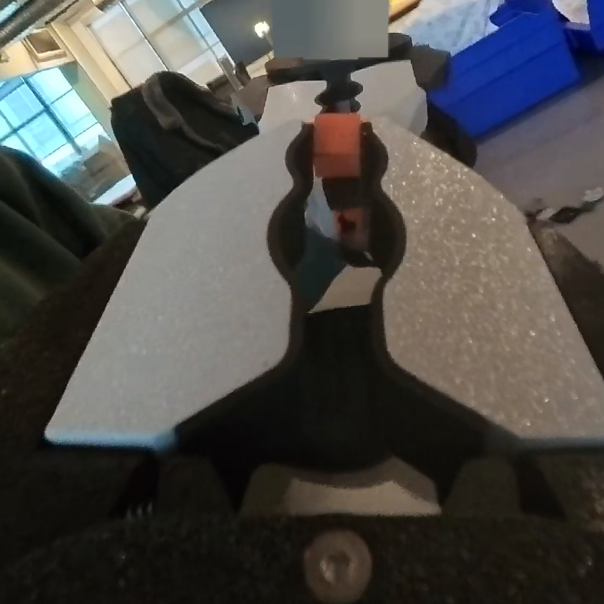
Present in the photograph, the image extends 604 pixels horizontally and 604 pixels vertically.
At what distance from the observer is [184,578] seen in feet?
0.185

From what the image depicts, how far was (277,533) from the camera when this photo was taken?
59mm

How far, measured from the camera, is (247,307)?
0.082 meters

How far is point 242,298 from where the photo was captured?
0.274 feet

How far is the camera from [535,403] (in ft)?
0.230

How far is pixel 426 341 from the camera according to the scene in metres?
0.077
